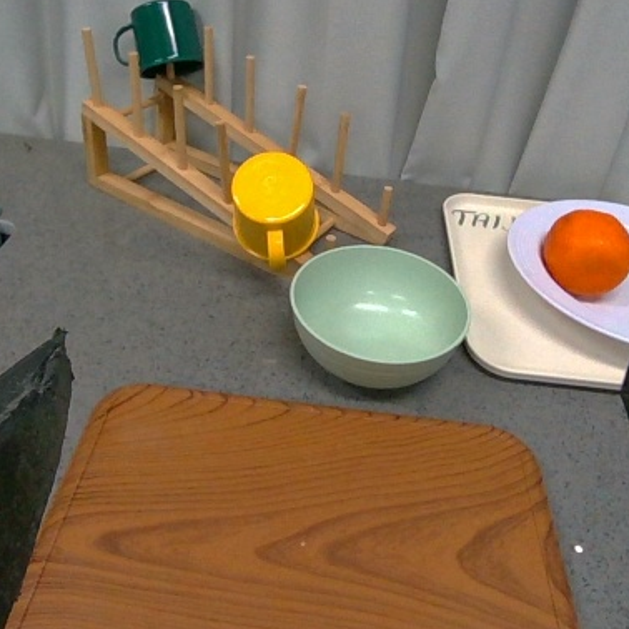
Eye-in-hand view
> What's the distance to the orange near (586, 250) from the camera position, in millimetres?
572 millimetres, roughly.
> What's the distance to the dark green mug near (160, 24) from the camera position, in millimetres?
659 millimetres, roughly.
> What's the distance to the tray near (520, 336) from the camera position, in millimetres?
560 millimetres, roughly.
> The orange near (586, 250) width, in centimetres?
roughly 7.7 centimetres
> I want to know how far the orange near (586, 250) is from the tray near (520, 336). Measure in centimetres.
The distance is about 9.7 centimetres.
